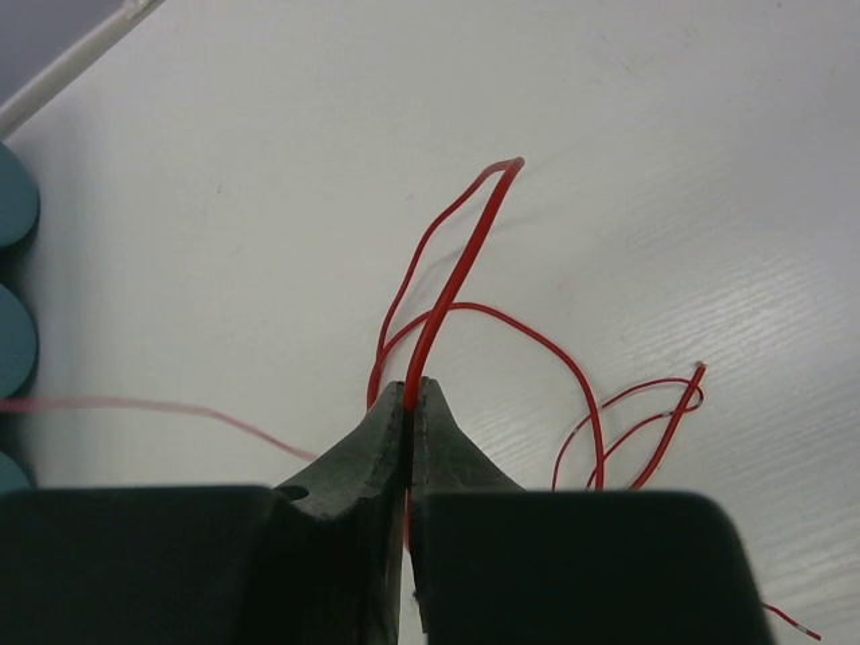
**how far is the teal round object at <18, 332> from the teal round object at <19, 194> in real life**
114mm

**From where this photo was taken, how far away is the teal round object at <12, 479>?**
344mm

